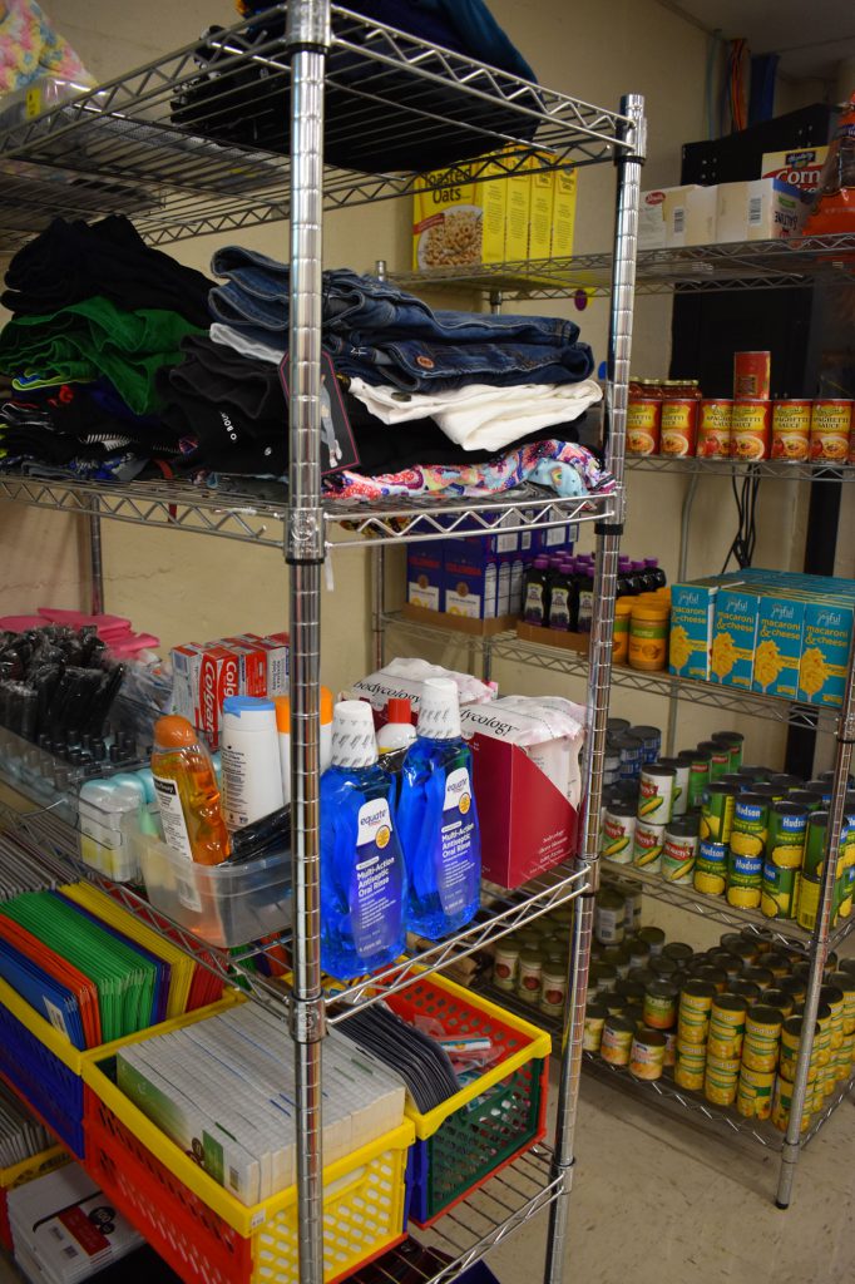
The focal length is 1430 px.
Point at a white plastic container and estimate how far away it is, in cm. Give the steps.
Location: (250, 760)
Edges: (250, 696), (251, 823)
Apparent span = √((251 - 250)² + (823 - 696)²) = 127 px
True span ≈ 12.3 cm
Depth = focal length × true span / apparent span = 1430 × 12.3 / 127 = 138.5 cm
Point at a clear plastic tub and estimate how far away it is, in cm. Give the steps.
Location: (217, 893)
Edges: (142, 869), (290, 913)
Apparent span = √((290 - 142)² + (913 - 869)²) = 154 px
True span ≈ 14.9 cm
Depth = focal length × true span / apparent span = 1430 × 14.9 / 154 = 138.4 cm
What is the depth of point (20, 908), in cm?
181.2
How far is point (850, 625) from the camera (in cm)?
200.1
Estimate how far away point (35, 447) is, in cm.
162.5
